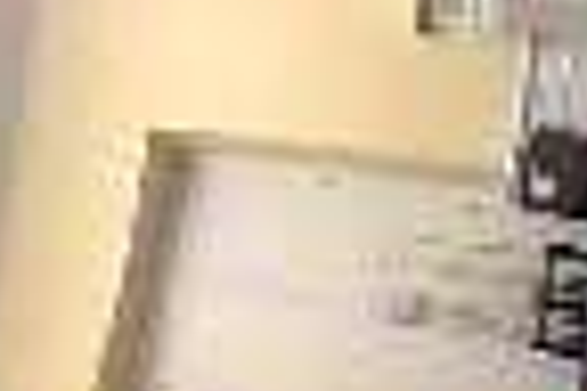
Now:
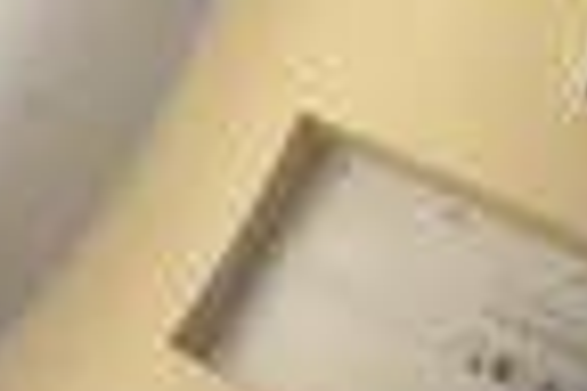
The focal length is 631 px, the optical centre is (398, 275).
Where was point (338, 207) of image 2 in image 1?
[213, 210]
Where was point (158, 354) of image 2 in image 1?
out of view
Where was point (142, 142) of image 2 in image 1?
[6, 208]
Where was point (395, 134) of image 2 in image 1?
[246, 123]
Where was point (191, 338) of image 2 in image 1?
[112, 381]
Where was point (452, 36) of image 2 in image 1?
[272, 12]
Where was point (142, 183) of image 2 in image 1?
[18, 247]
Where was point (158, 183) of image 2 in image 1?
[34, 242]
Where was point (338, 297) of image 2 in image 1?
[241, 295]
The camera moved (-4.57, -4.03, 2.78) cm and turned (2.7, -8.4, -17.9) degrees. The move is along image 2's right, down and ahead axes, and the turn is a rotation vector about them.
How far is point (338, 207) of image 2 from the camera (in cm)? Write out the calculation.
Match in image 1: (213, 210)
Lens distortion: small
Corrected for the turn = (213, 210) rotated by (-2.7, 8.4, 17.9) degrees = (332, 203)
Shift in x = 332 - 338 = -6 px, too small to triangulate
Estimated depth ≈ 366.2 cm
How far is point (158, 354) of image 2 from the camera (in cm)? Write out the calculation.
Match in image 1: out of view, so can't triangulate
Estimated depth ≈ 321.9 cm
